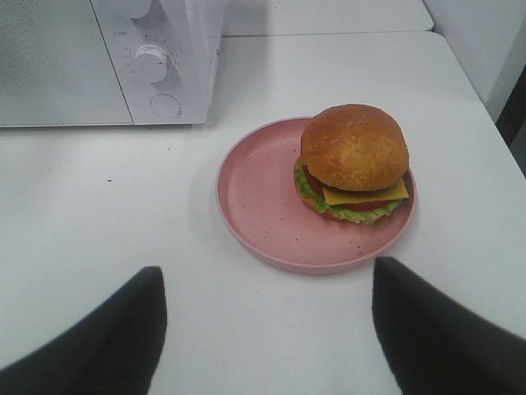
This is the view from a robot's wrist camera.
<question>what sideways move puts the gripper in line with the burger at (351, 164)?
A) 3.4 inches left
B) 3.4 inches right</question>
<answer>B</answer>
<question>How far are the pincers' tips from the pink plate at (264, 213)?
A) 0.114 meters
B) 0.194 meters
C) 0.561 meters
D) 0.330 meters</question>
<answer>D</answer>
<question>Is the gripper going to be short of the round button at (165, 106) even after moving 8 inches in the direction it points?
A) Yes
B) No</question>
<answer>A</answer>
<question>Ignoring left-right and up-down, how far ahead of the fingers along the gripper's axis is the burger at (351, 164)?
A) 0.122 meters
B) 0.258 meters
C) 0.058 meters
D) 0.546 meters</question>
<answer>B</answer>
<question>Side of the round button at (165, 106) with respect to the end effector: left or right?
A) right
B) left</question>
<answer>B</answer>
